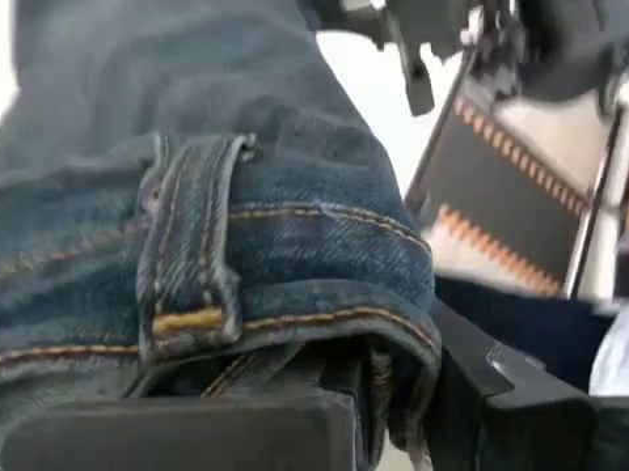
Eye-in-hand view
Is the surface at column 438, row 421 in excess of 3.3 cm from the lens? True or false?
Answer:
True.
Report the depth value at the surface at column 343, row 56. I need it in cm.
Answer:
Looks like 55.5 cm.
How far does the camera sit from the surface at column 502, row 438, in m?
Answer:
It's about 0.052 m away.
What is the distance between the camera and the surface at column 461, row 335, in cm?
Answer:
The depth is 7.7 cm.
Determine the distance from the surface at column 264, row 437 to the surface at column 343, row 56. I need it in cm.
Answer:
Roughly 57.8 cm in a straight line.
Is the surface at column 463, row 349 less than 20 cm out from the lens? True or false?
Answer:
True.
